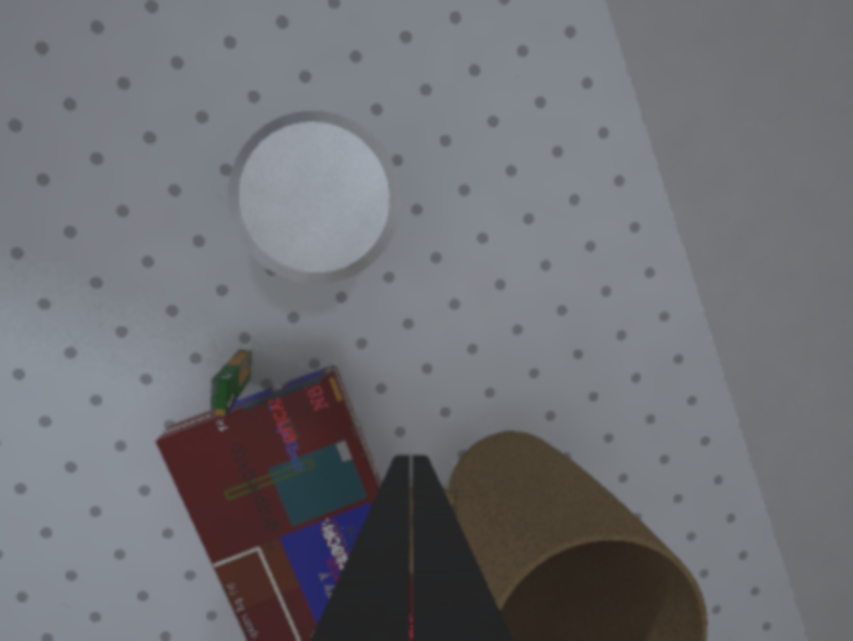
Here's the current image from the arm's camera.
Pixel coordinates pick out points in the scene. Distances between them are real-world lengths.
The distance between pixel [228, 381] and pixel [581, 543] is 162 millimetres.
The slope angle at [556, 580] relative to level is 85 deg.
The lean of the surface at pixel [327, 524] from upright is 90 deg.
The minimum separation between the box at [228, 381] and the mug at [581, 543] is 92 millimetres.
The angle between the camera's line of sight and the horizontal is 77 deg.
